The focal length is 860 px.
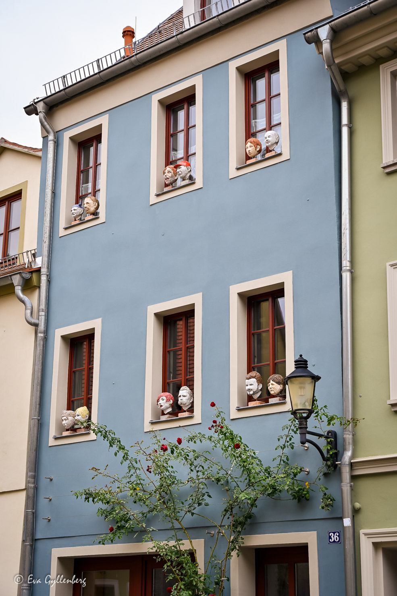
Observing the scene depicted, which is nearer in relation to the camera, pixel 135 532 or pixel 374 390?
pixel 374 390

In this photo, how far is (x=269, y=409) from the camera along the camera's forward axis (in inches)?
421

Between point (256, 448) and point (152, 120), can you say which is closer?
point (256, 448)

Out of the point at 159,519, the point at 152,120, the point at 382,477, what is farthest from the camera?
the point at 152,120

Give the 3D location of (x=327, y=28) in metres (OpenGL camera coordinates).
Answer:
(1.63, 3.40, -10.79)

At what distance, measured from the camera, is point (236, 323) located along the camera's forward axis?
447 inches

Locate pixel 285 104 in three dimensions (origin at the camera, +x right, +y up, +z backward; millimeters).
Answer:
(1189, 2650, -11680)

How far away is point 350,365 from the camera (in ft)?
32.8

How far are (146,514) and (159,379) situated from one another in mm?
1964

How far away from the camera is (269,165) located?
457 inches

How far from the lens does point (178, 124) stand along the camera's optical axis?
1352 centimetres

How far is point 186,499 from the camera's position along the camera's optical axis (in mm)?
11164

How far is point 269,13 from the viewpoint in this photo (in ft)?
39.9

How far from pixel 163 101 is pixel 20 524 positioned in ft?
22.7

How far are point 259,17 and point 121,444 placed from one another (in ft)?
20.9

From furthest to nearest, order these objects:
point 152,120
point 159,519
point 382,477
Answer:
point 152,120, point 159,519, point 382,477

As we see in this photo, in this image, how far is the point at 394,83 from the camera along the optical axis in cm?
1082

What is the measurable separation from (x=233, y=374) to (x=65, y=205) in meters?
4.88

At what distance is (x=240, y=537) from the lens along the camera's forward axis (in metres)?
10.4

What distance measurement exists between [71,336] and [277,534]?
201 inches

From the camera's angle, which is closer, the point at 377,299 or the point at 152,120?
the point at 377,299

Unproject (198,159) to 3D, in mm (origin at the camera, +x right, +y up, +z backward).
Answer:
(-6, 2035, -12570)

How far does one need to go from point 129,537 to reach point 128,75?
731cm
